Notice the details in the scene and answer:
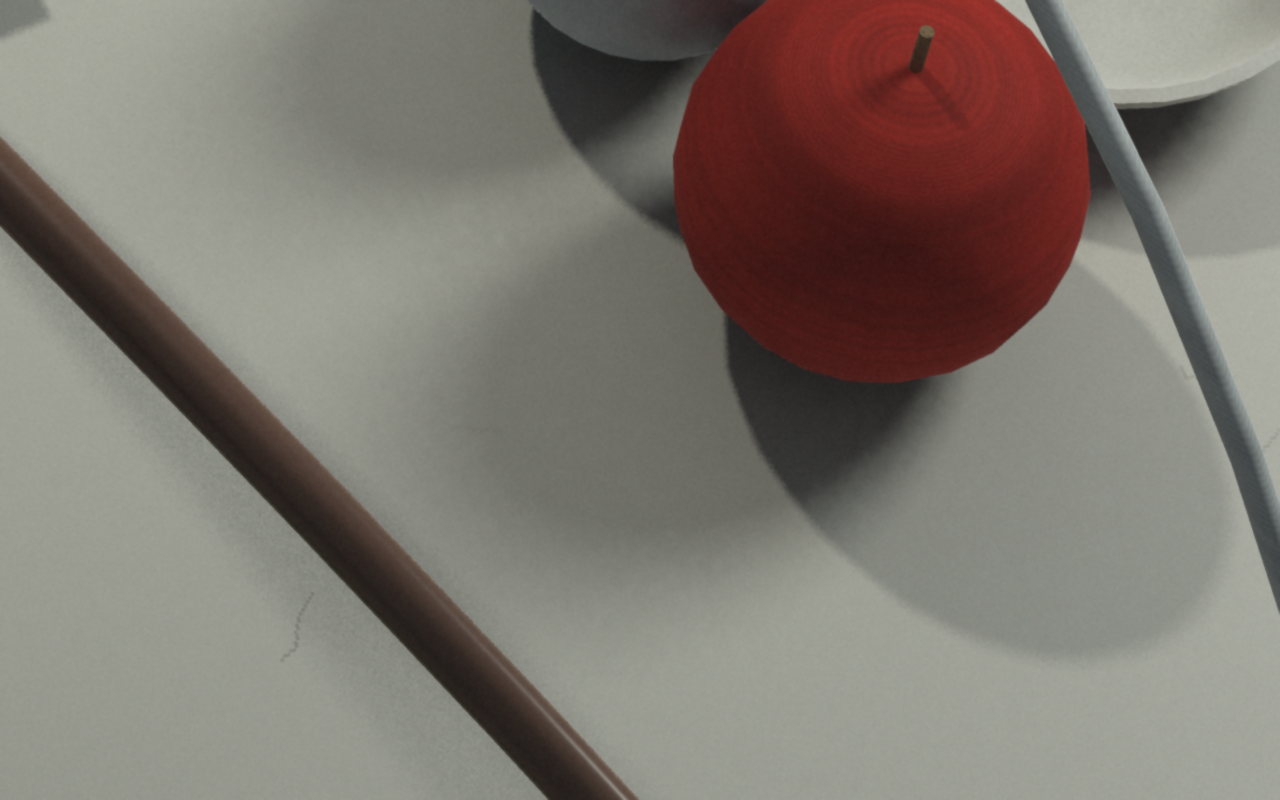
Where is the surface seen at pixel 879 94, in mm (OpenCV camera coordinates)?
(40, -50, 841)

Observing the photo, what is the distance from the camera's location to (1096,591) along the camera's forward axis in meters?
0.873

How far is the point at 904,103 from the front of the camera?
84.1cm

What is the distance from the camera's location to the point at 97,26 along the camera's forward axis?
906 millimetres

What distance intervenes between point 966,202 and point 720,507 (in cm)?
7.2

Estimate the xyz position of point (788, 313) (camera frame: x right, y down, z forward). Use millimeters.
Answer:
(25, -14, 852)

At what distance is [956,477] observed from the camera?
2.892 feet

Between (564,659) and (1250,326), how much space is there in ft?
0.472

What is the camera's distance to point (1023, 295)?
2.804ft

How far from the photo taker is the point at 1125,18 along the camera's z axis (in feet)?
3.059

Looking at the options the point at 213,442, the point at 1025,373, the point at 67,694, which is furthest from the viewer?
the point at 1025,373

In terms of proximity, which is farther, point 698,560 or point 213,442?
point 698,560

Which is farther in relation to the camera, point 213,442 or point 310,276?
point 310,276

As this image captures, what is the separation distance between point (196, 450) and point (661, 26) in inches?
4.32

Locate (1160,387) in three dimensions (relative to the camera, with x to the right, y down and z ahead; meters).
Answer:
(0.092, -0.002, 0.897)

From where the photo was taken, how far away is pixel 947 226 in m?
0.840

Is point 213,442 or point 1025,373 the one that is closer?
point 213,442

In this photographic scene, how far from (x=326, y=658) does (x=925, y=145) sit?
0.131 metres

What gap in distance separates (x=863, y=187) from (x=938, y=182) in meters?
0.012

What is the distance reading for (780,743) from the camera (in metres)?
0.850

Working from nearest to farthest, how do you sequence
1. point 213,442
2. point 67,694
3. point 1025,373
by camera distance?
point 213,442, point 67,694, point 1025,373

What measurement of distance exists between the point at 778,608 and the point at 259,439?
0.255m

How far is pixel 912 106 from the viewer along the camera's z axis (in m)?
0.840
